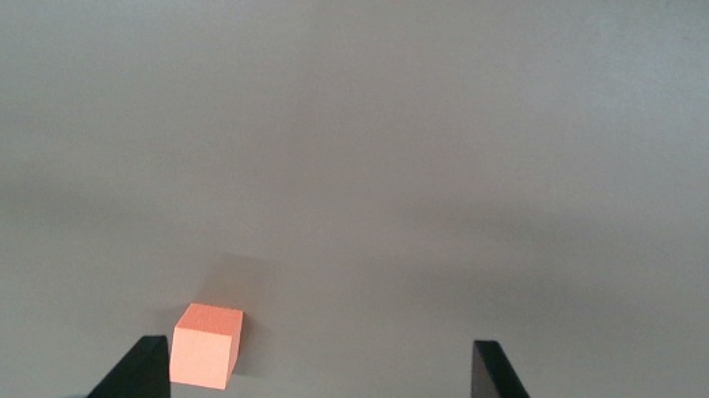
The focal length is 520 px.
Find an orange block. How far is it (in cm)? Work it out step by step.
Position in the image: (205, 338)
Endpoints: (199, 386), (211, 307)
Span in pixels = √((211 - 199)² + (386 - 307)²) = 80 px
True span ≈ 8.2 cm
Depth = focal length · true span / span in pixels = 520 · 8.2 / 80 = 53.3 cm
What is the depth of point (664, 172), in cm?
56.9
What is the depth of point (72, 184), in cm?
55.8
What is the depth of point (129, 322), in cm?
58.9
